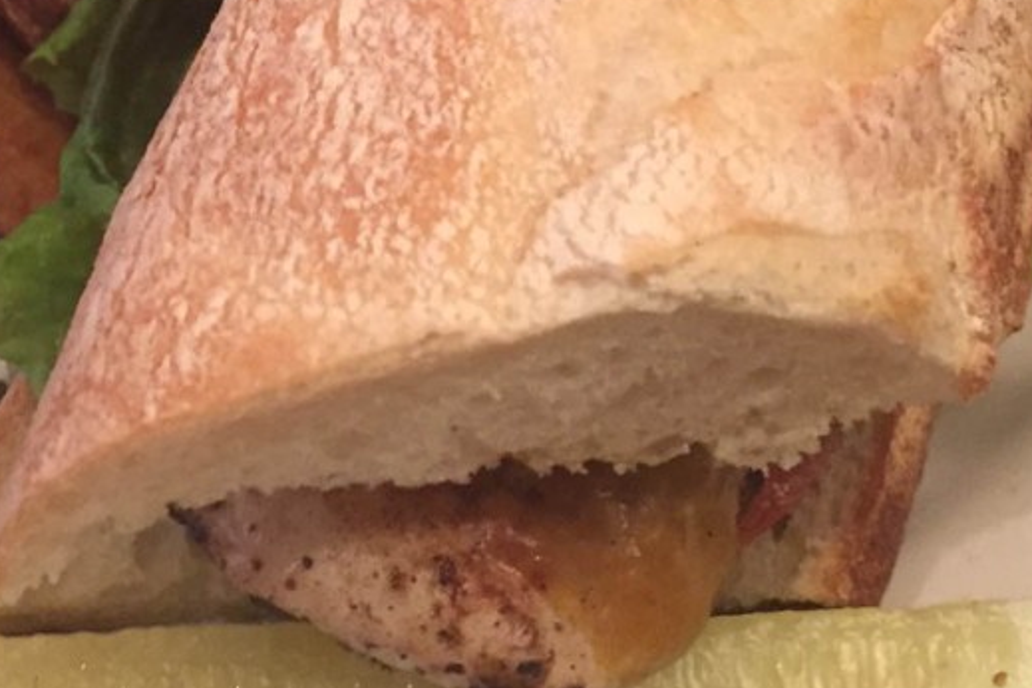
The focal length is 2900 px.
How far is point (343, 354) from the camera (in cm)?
22.9
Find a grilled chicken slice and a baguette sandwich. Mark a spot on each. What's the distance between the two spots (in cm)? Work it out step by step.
Grilled chicken slice: at (498, 577), depth ≈ 24.0 cm
Baguette sandwich: at (639, 4), depth ≈ 23.9 cm
Offset in the image plane ≈ 4.9 cm
Depth offset = 24.0 - 23.9 = 0.1 cm
Straight-line distance = sqrt(offset in the image plane^2 + depth offset^2) = sqrt(4.9^2 + 0.1^2) = 4.9 cm
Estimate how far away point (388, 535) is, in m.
0.24
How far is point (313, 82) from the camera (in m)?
0.24
